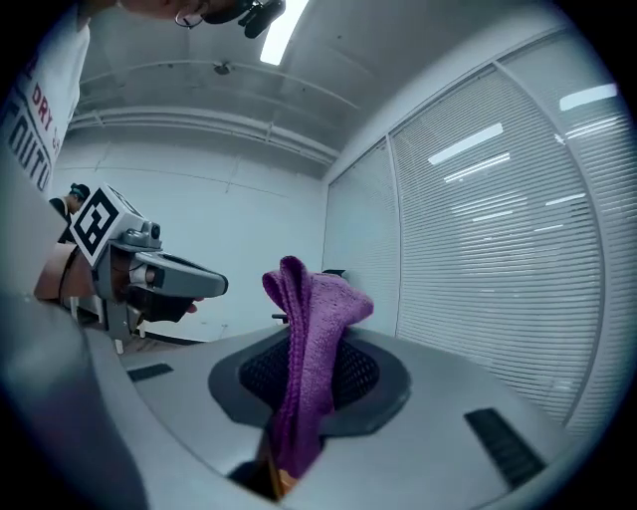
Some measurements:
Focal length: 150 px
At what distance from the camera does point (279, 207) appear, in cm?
Roughly 207.0cm.

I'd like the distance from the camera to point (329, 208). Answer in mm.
Roughly 2050mm.

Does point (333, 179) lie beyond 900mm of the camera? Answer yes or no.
Yes.

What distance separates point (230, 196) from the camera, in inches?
Roughly 71.2in.

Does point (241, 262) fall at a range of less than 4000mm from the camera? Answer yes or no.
Yes.

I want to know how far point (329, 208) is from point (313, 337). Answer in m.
Roughly 2.085m.

